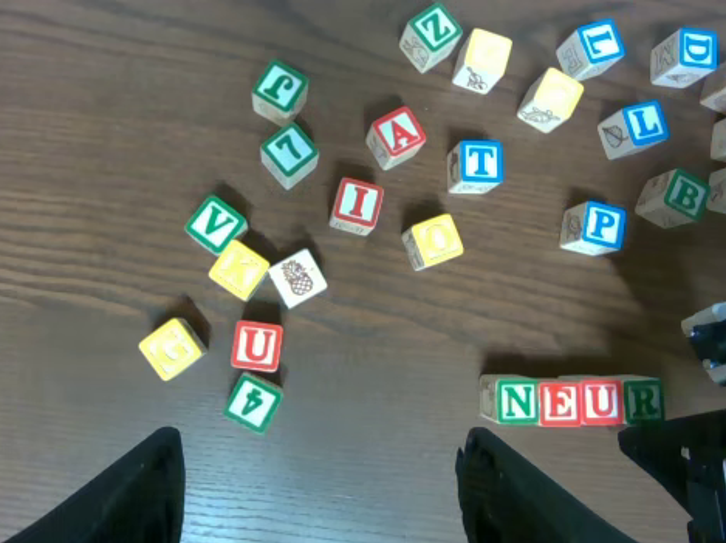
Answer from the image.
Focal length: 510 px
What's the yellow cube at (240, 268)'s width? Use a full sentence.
The breadth of the yellow cube at (240, 268) is about 0.032 metres.

